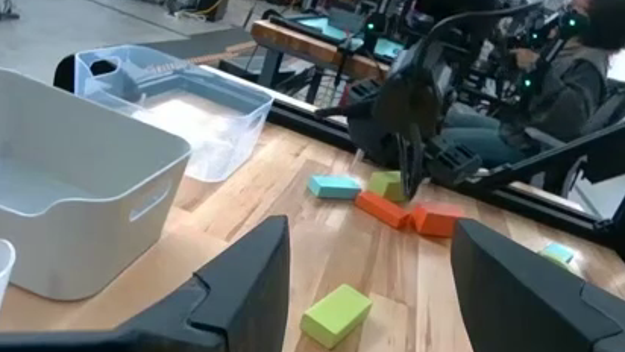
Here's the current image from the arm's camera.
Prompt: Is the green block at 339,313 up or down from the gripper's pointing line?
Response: The gripper should go down.

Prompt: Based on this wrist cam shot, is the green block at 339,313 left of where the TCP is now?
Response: Yes

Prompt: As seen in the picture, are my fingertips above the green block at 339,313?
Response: Yes.

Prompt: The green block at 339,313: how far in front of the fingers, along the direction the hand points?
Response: Still 8.0 inches.

